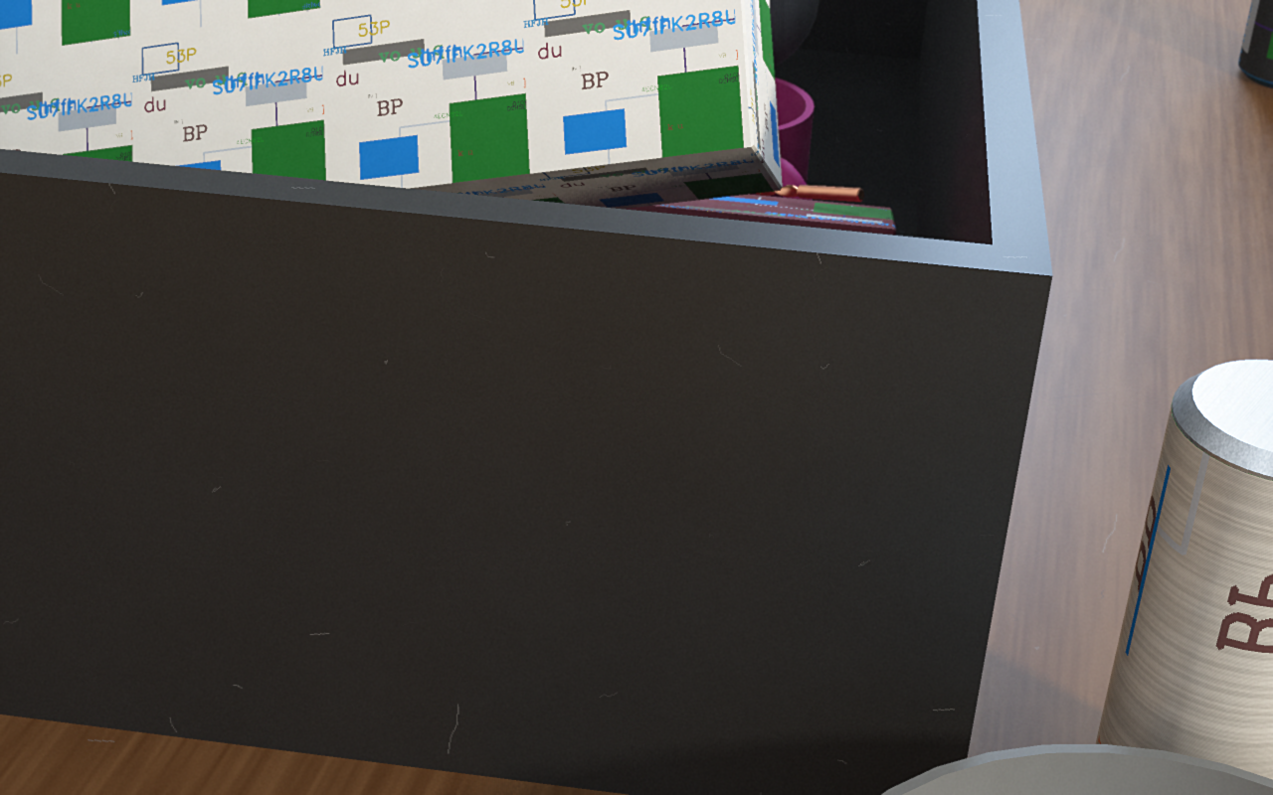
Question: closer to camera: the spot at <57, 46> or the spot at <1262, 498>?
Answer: The spot at <1262, 498>.

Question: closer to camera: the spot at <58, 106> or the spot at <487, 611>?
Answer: The spot at <487, 611>.

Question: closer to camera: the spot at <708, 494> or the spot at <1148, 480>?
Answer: The spot at <708, 494>.

